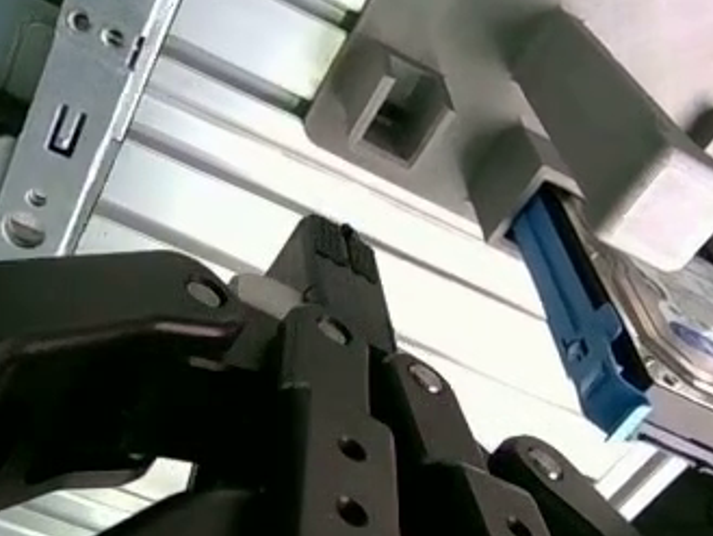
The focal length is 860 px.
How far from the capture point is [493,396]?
1.447 ft

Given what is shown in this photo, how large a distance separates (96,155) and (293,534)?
124 mm

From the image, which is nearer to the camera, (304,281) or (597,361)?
(304,281)

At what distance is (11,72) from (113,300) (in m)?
0.106

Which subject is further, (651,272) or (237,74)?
(237,74)

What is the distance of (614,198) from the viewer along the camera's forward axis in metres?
0.229

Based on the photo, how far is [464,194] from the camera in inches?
14.91

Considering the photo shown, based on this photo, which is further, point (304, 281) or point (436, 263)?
point (436, 263)

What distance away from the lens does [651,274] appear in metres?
0.310

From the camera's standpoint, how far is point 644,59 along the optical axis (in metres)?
0.350

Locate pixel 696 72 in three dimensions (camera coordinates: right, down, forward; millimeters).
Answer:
(132, -75, 353)

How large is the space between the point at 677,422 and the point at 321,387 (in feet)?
0.569

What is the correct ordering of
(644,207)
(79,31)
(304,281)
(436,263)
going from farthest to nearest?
1. (436,263)
2. (644,207)
3. (79,31)
4. (304,281)

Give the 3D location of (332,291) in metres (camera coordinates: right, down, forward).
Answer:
(-0.004, 0.004, 0.141)

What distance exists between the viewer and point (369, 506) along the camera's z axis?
8.6cm

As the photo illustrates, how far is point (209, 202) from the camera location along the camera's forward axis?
1.237ft

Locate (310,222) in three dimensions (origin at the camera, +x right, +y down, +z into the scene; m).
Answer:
(-0.009, -0.008, 0.161)

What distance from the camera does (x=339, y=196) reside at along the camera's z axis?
0.380 m

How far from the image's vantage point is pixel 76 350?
0.092 meters

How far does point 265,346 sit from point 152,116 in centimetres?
25.8

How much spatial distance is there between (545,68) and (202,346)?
247 millimetres

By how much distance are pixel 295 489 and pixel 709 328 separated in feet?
0.805

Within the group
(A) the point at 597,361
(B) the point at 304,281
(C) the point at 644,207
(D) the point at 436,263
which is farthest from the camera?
(D) the point at 436,263
